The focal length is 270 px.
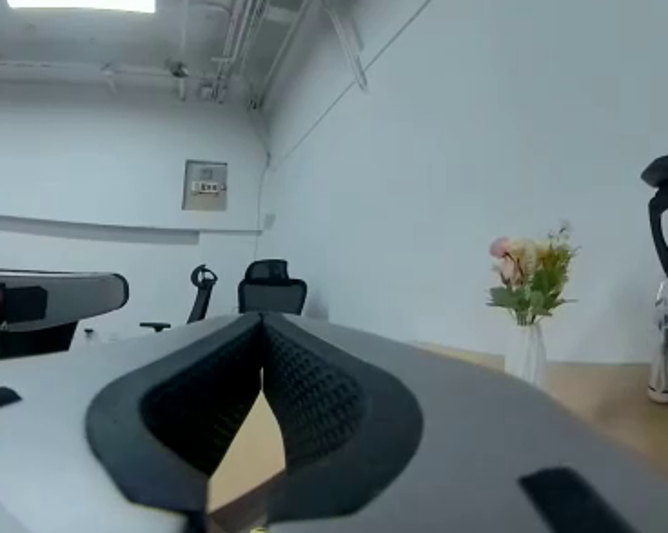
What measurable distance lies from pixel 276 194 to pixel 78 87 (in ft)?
8.406

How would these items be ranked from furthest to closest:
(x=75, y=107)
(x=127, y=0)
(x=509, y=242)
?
(x=75, y=107), (x=127, y=0), (x=509, y=242)

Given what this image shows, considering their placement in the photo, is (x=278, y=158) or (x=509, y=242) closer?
(x=509, y=242)

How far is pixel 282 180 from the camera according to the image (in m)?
2.472

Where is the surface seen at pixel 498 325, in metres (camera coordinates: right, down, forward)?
(0.549, 0.216, 0.927)

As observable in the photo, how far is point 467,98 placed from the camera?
0.868 m

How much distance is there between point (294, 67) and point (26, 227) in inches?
122.89

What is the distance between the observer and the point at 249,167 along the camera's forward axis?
8.961ft

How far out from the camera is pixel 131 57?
5.423 ft

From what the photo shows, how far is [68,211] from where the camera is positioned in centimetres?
179.6

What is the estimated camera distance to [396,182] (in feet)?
4.125

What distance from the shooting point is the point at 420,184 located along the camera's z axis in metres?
1.142

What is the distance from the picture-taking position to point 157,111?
215.7 centimetres

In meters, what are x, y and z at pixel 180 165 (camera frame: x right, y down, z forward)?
(-1.554, -0.976, 2.347)

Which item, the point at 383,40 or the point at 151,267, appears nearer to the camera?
the point at 383,40

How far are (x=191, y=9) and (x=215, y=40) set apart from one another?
46.2 cm

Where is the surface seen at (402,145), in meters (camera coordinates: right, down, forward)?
(0.334, -0.534, 1.190)

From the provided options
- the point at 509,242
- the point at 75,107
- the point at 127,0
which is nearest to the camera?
the point at 509,242

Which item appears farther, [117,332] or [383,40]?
[117,332]

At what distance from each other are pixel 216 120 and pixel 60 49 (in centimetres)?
193.0

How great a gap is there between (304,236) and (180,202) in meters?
1.359

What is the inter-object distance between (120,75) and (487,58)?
3115mm

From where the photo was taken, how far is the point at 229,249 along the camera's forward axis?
105.73 inches
